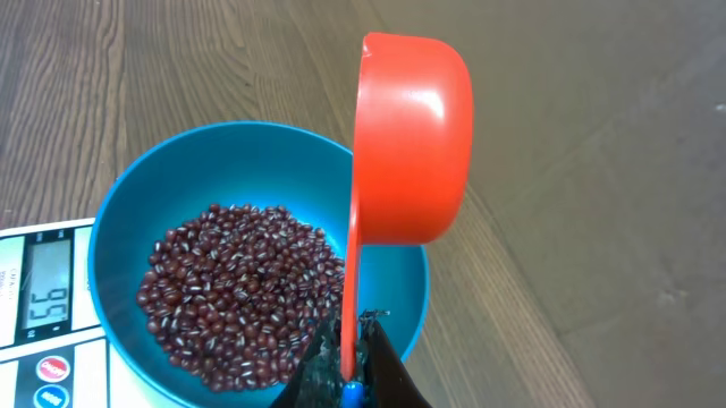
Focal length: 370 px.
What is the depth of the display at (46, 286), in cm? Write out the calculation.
Physical span ≈ 4.9 cm
Edges: (45, 324), (48, 242)
Span in the image = √((48 − 45)² + (324 − 242)²) = 82 px
Distance = focal length × physical span ÷ span in the image = 370 × 4.9 ÷ 82 = 22.1 cm
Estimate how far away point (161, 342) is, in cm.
18.4
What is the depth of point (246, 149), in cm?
23.6
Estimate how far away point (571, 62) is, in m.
0.353
